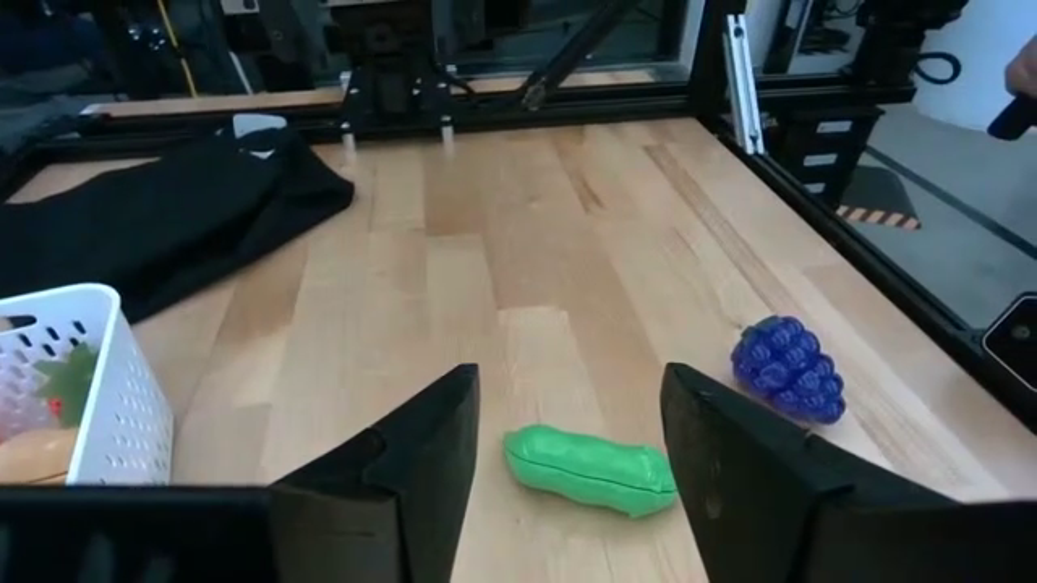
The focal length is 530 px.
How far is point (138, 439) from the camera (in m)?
0.234
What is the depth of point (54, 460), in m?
0.231
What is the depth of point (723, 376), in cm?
32.2
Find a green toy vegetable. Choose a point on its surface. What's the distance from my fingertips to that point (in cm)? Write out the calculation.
Where the fingertips would meet: pixel (572, 388), depth ≈ 11.0 cm
Green toy vegetable: pixel (606, 475), depth ≈ 24.3 cm
Ahead = object depth − fingertip depth = 24.3 − 11.0 = 13.3 cm
Right of the fingertips ≈ 2.9 cm
Down from the fingertips ≈ 6.4 cm
Total distance = √(ahead² + right² + down²) = √(13.3² + 2.9² + 6.4²) = 15.0 cm
